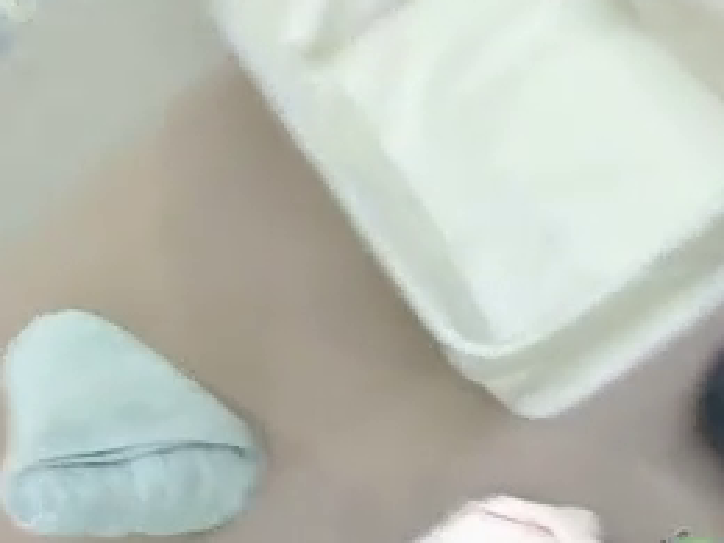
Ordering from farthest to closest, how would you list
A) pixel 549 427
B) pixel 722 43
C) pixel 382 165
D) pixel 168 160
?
pixel 168 160 → pixel 382 165 → pixel 549 427 → pixel 722 43

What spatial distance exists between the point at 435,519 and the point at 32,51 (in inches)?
62.95

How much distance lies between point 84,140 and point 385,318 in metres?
1.321

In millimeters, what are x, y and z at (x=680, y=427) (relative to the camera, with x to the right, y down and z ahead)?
(171, 83, 518)

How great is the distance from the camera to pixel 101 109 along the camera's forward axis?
1778 mm

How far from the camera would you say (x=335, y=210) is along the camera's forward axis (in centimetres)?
61.2

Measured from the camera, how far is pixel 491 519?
18.22 inches

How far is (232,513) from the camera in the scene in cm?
56.7

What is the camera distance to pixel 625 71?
0.572 metres

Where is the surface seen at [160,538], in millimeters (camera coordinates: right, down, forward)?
(-123, 162, 590)

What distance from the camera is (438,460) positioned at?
0.553 m

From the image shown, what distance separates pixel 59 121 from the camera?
180.2 centimetres

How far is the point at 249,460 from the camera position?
565 millimetres

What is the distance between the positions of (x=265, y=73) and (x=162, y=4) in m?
1.384

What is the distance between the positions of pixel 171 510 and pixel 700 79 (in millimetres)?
378

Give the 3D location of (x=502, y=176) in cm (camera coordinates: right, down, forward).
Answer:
(8.1, -5.5, 57.6)

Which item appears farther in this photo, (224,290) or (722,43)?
(224,290)

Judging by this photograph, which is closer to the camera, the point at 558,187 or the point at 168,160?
the point at 558,187

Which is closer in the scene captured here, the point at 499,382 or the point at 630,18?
the point at 499,382

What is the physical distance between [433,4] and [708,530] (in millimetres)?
355

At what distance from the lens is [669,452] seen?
517 mm

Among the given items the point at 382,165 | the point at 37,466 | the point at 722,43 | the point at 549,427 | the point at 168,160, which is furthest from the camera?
the point at 168,160

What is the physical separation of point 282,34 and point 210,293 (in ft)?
0.543
